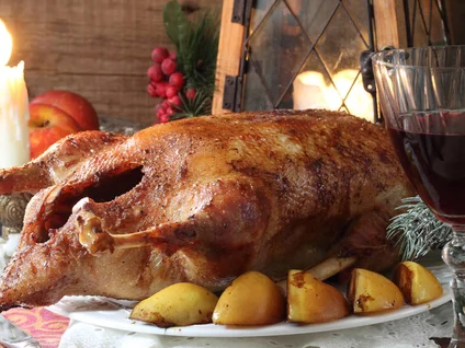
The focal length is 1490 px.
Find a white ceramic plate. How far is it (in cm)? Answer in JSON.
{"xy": [121, 321], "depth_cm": 92.3}
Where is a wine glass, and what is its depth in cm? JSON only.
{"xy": [461, 177], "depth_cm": 83.4}
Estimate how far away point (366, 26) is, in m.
1.16
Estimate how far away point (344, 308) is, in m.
0.92
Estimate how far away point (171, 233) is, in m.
0.89
